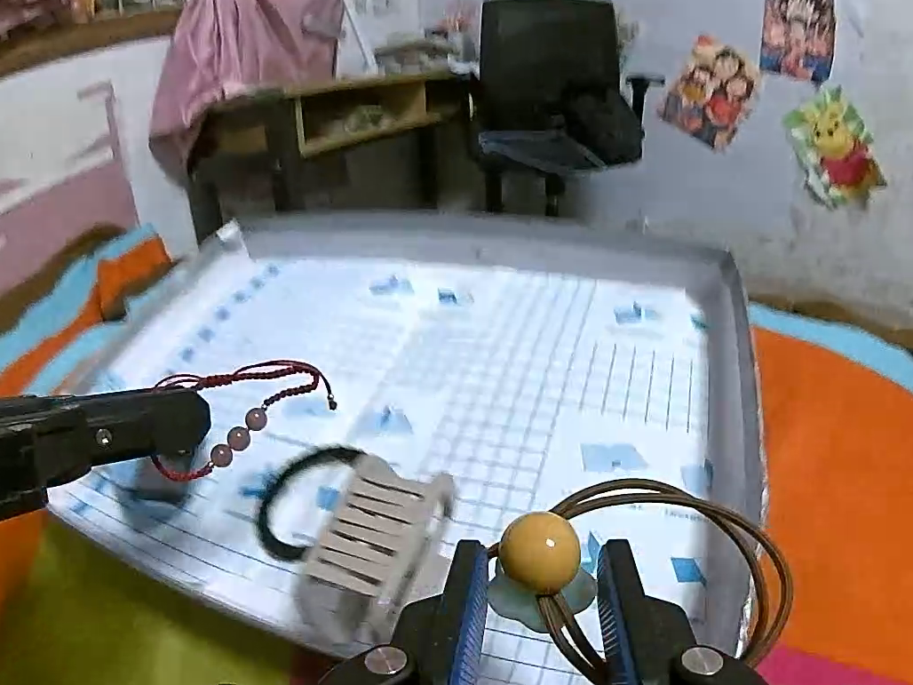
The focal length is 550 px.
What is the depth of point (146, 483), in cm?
19.7
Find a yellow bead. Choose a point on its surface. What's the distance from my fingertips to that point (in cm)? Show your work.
Where the fingertips would meet: at (540, 568), depth ≈ 12.9 cm
Yellow bead: at (538, 553), depth ≈ 10.9 cm
Ahead = object depth − fingertip depth = 10.9 − 12.9 = -2.0 cm
Right of the fingertips ≈ -0.1 cm
Down from the fingertips ≈ -0.9 cm
Distance = √(ahead² + right² + down²) = √((-2.0)² + (-0.1)² + (-0.9)²) = 2.2 cm
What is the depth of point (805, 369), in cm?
27.8
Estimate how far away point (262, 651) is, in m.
0.181
